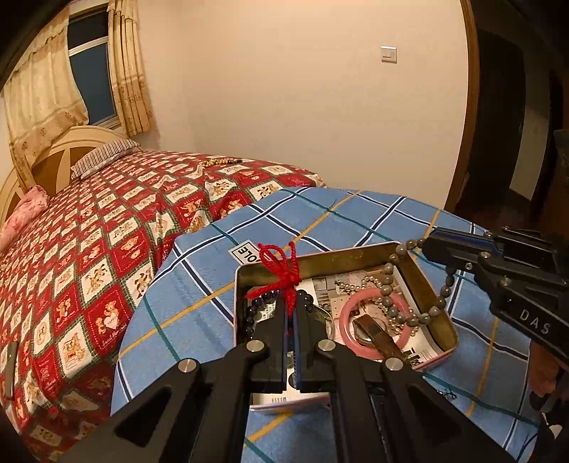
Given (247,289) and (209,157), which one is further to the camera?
(209,157)

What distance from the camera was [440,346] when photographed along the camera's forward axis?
16.5 centimetres

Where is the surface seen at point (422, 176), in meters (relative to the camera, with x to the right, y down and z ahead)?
(0.772, -0.391, 1.024)

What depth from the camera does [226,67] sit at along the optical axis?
1264 mm

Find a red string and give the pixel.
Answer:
(280, 270)

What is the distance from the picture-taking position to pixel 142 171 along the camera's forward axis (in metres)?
0.77

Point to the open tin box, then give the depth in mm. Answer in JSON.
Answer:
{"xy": [355, 251], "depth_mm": 242}

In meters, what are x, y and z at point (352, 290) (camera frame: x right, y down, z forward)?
(0.077, 0.053, 0.247)

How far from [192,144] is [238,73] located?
42.95 inches

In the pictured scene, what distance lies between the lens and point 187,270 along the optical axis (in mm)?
270

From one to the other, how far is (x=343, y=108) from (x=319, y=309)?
1.24 meters

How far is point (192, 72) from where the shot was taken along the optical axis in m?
1.45

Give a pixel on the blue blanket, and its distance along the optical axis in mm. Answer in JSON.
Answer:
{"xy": [320, 213], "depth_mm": 356}

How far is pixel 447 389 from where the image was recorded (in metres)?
0.14

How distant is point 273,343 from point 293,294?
39 millimetres

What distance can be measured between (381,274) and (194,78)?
2.26m

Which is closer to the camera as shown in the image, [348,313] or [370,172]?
[348,313]

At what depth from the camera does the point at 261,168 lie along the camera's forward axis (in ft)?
1.90

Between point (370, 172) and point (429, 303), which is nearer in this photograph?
point (429, 303)

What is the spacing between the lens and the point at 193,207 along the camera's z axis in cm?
41.9

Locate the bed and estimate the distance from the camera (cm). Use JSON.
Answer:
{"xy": [106, 232], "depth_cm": 39.3}
